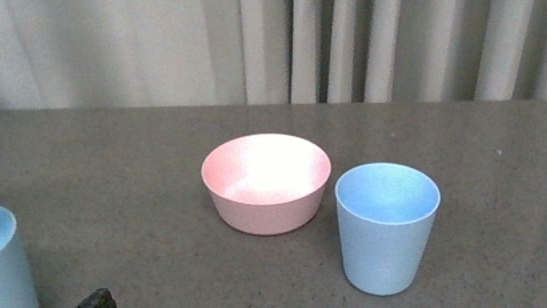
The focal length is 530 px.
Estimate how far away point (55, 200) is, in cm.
54.7
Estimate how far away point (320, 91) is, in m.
0.740
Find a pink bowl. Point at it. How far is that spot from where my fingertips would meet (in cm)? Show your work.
Where the fingertips would meet: pixel (330, 301), depth ≈ 10.0 cm
Pink bowl: pixel (266, 179), depth ≈ 55.3 cm
Ahead = object depth − fingertip depth = 55.3 − 10.0 = 45.3 cm
Right of the fingertips ≈ -3.1 cm
Down from the fingertips ≈ -2.6 cm
Total distance = √(ahead² + right² + down²) = √(45.3² + (-3.1)² + (-2.6)²) = 45.5 cm
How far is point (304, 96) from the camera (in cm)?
72.4
